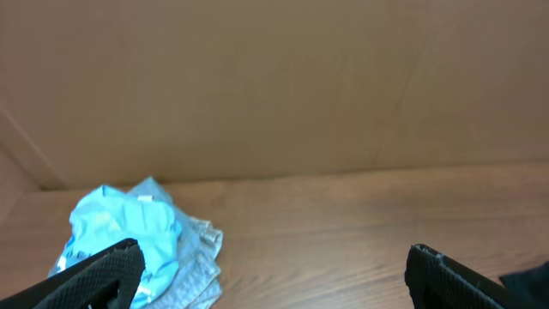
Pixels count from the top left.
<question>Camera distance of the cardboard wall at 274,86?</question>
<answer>The camera is 55.2 cm from the cardboard wall at 274,86.</answer>
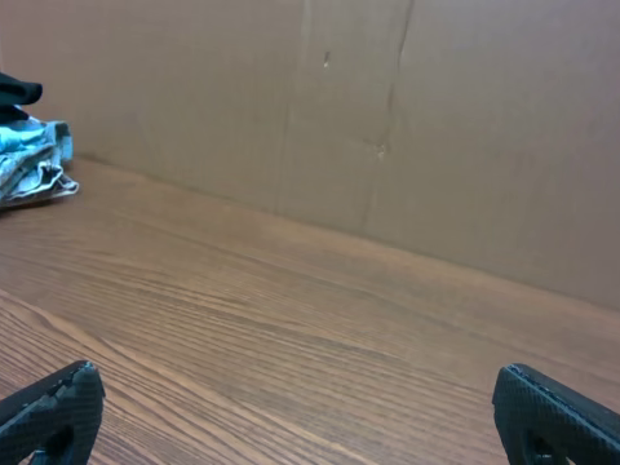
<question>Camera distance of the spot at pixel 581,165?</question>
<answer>The camera is 52.4 cm from the spot at pixel 581,165.</answer>
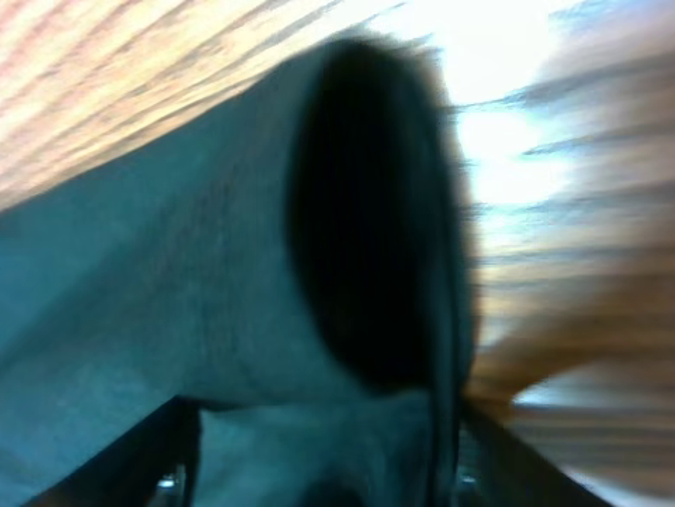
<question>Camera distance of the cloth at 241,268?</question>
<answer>The camera is 10.3 cm from the cloth at 241,268.</answer>
